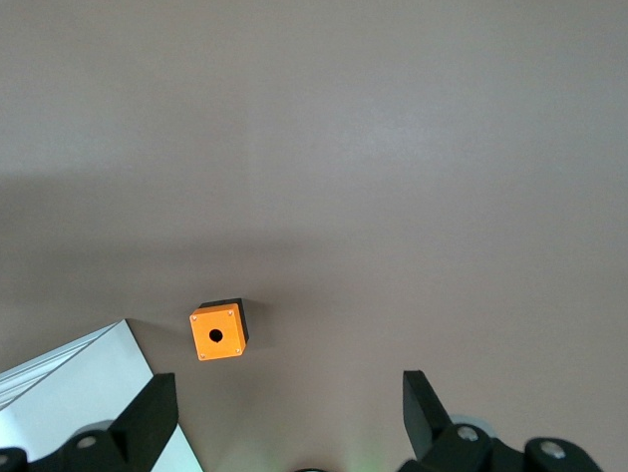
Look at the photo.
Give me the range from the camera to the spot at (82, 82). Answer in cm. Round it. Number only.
62

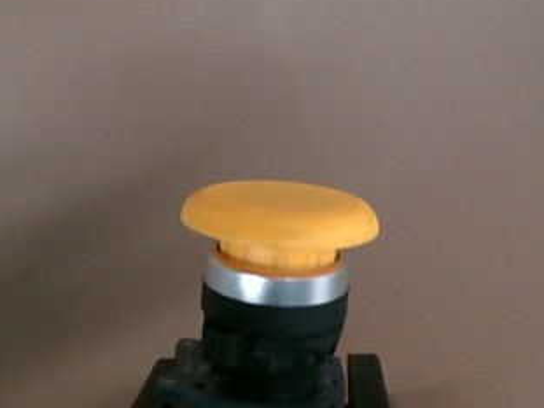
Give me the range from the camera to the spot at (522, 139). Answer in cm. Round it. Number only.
42

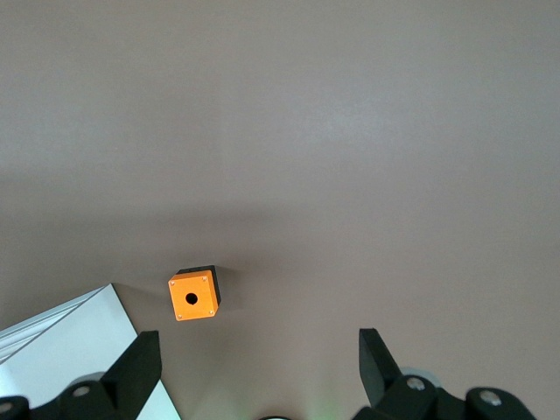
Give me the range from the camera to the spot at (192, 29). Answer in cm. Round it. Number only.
59

